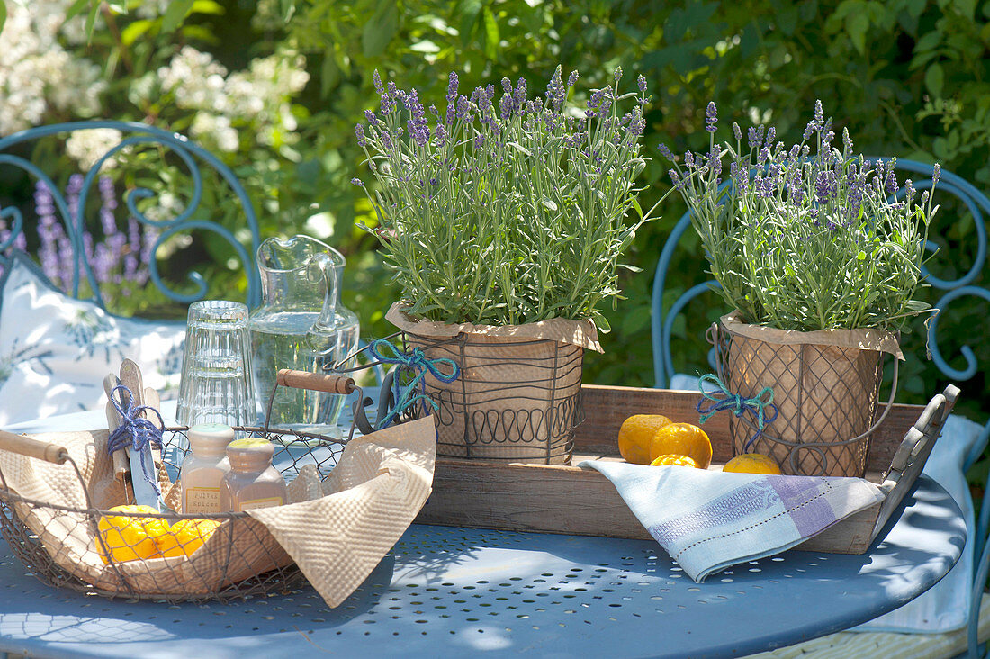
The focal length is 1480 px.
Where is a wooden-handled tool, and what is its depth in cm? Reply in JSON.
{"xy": [132, 453], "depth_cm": 140.4}
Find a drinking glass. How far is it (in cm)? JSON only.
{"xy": [217, 365], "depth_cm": 158.8}
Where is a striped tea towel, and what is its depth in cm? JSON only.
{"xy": [733, 510], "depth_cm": 136.3}
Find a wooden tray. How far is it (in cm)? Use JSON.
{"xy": [610, 511], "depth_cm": 142.0}
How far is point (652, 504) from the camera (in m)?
1.379
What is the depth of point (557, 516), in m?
1.437
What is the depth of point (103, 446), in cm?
141.1
